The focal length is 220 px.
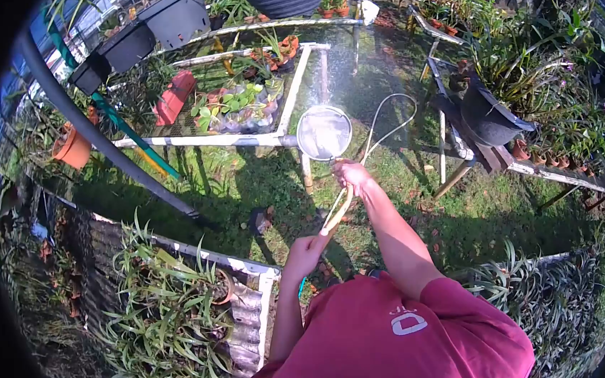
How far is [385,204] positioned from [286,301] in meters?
0.304

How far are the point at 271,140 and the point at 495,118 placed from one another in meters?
1.087

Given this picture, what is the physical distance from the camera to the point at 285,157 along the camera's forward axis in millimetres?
1736

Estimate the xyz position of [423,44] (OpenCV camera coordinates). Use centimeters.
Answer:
(159.8, -201.6, 221.0)

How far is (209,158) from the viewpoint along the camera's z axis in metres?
1.872

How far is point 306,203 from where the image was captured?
1591 mm

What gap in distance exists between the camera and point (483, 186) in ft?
4.693

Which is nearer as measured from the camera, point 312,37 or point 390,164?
point 390,164

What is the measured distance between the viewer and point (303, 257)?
0.444 m

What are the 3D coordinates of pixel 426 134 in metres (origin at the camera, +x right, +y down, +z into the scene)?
(1.072, -0.484, 1.676)

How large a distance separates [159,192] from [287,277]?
2.697 feet

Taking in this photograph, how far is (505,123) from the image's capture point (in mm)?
626

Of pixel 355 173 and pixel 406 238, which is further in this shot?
pixel 355 173

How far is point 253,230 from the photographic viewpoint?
1.556m

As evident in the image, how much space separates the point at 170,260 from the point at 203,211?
1065 mm

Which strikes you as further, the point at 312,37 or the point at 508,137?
the point at 312,37

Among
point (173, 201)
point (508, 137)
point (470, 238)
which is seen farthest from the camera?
point (470, 238)

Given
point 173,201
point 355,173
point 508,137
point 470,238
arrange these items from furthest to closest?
point 470,238, point 173,201, point 508,137, point 355,173

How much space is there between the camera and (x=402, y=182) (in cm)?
156.1

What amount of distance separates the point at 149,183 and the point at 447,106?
1.615m

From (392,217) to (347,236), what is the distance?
1.053 meters

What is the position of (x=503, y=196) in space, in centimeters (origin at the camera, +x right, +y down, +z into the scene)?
(178.0, 7.4, 136.1)

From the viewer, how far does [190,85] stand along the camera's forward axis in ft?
4.613
